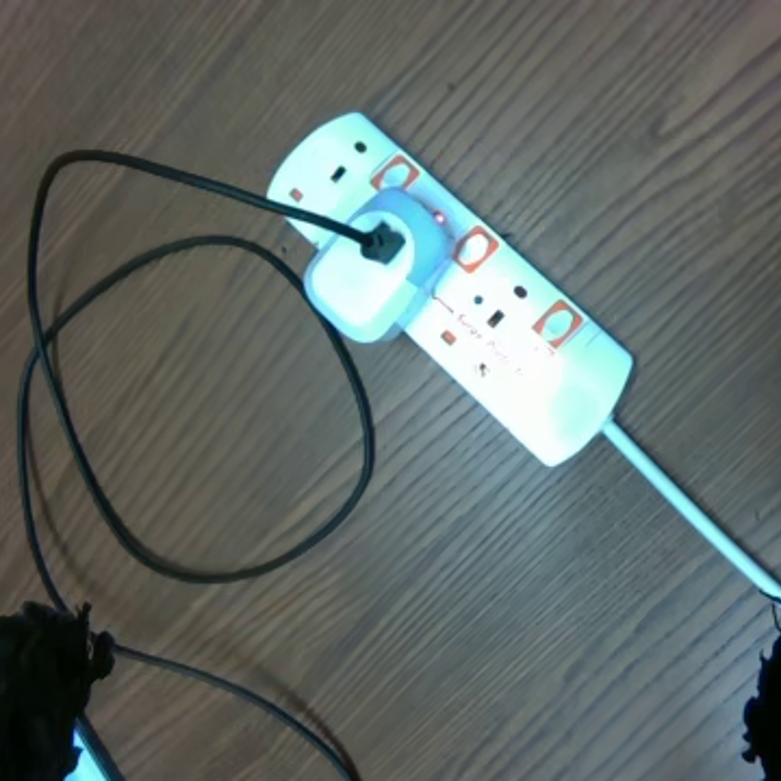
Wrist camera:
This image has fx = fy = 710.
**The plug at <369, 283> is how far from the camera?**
0.319 metres from the camera.

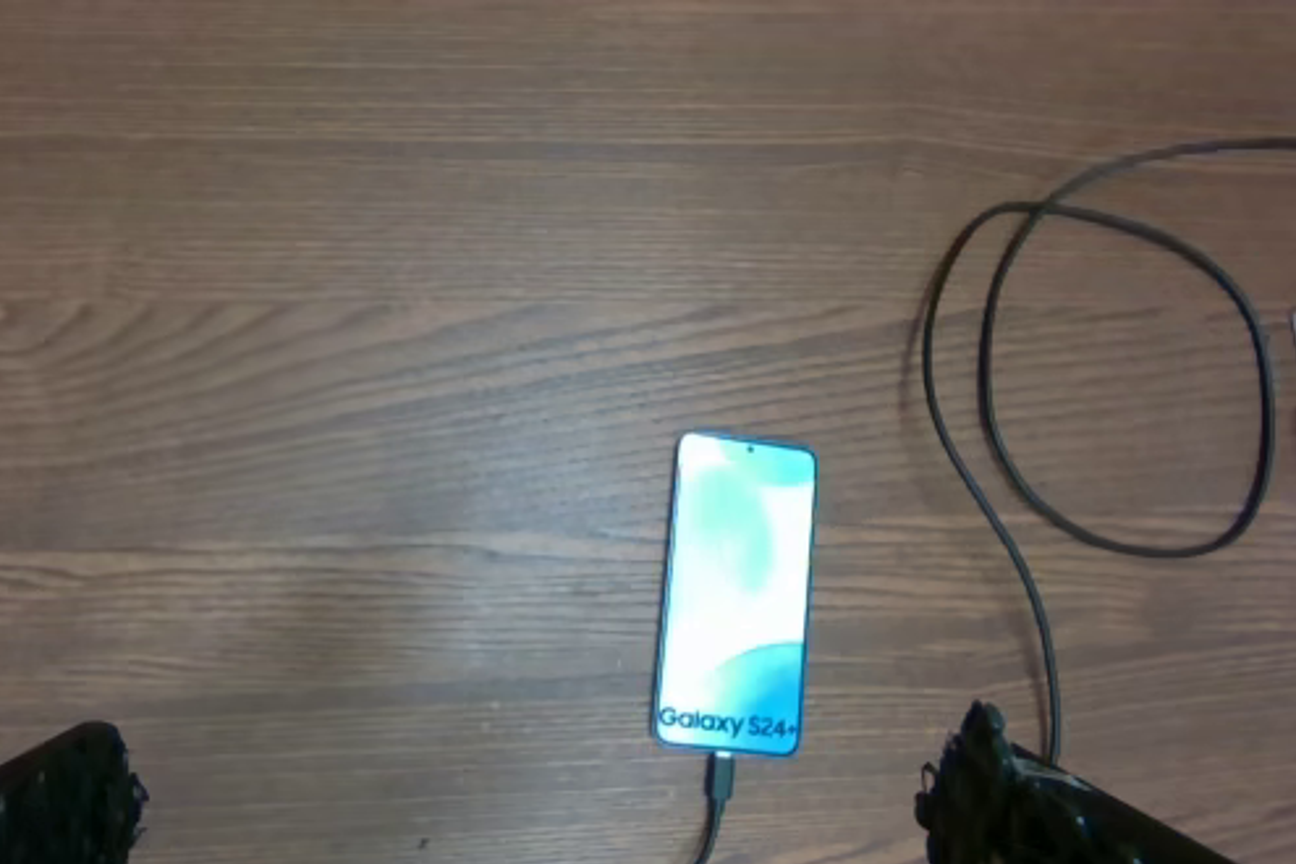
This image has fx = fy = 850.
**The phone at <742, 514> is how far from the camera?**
0.440 metres from the camera.

